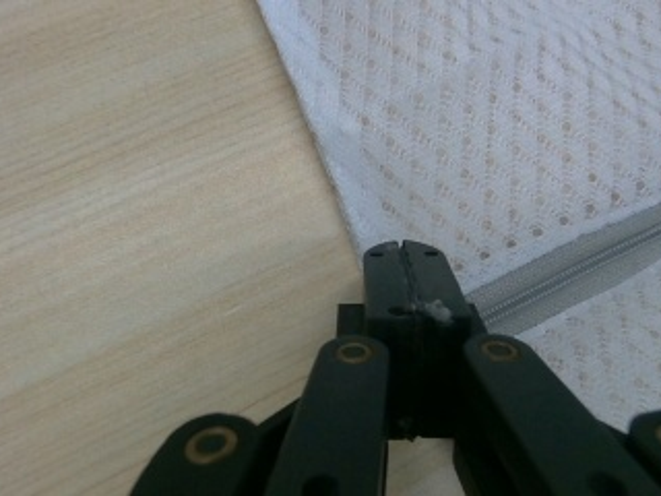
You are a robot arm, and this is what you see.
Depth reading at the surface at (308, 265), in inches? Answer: 4.5 inches
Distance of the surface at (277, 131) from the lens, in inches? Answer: 4.7 inches
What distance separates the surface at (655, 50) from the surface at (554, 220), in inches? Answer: 2.7 inches
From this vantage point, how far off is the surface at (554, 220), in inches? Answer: 4.9 inches
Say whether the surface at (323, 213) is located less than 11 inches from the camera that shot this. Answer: yes
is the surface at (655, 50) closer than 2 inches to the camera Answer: no
